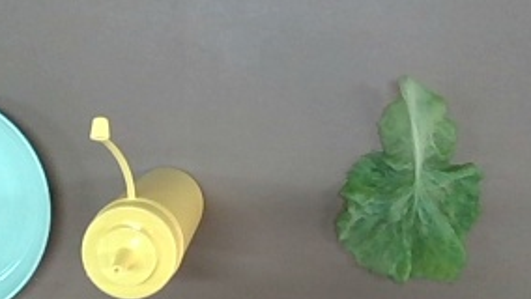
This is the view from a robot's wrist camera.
Operator: If this image were projected onto a thin screen and watched from behind the screen, would the crinkly green lettuce leaf appear to the right or left of the yellow squeeze bottle located at (137,242)?
(A) right (B) left
Robot: (B)
Operator: The arm must reach the yellow squeeze bottle located at (137,242), starting from the crinkly green lettuce leaf; which direction across the image is that, left or right?
(A) right (B) left
Robot: (B)
